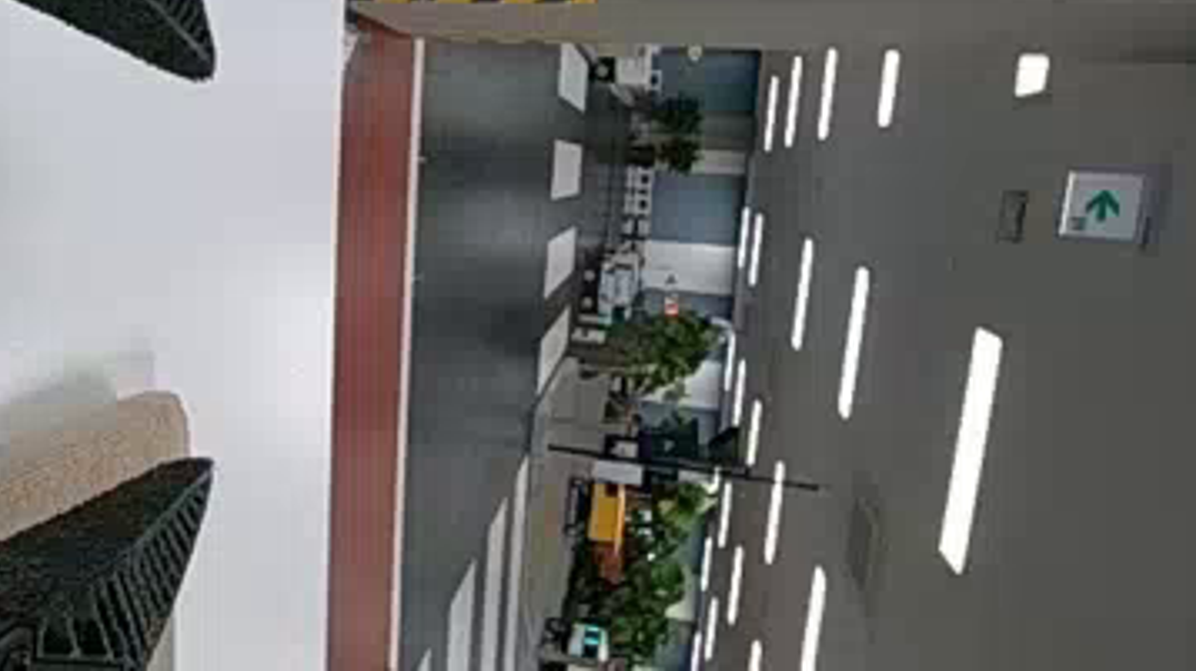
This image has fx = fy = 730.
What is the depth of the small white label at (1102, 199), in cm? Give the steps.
Actual span ~ 22.1 cm
Endpoints: (1101, 239), (1104, 176)
Span in the image = sqrt((1104 - 1101)**2 + (239 - 176)**2) = 63 px
Depth = focal length * actual span / span in the image = 730 * 22.1 / 63 = 256.1 cm
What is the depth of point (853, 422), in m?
5.943
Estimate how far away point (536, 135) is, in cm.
580.6
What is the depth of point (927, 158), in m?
4.865
